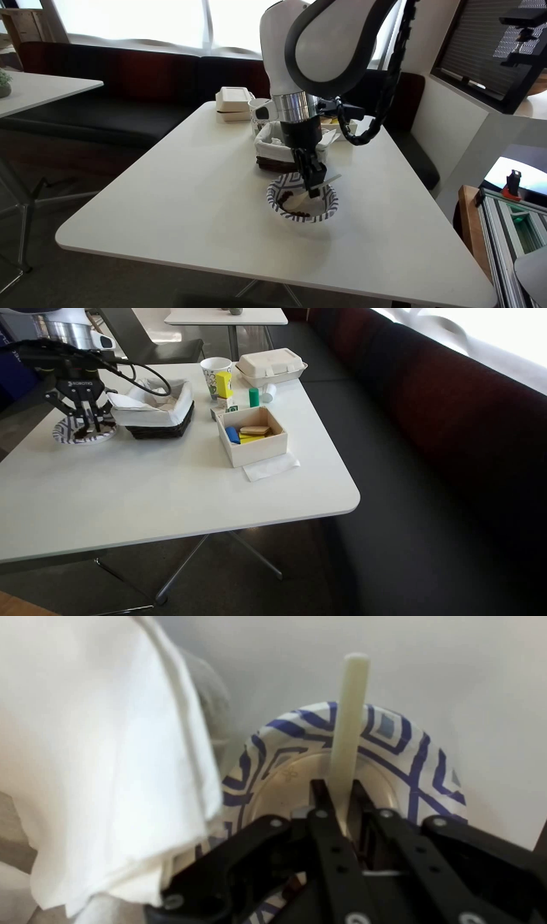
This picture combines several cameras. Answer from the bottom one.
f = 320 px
How far does the folded white sheet at pixel (125,766) sit from the patterned bowl at pixel (393,730)? 5.3in
How far into the scene is the folded white sheet at pixel (125,766), counting from the camera? 3.3in
Does point (475,701) appear closer to the camera than the patterned bowl at pixel (393,730) in this picture? Write 1 for yes and 0 for no. 0
Give me the depth of the white spoon at pixel (351,709). 5.8in
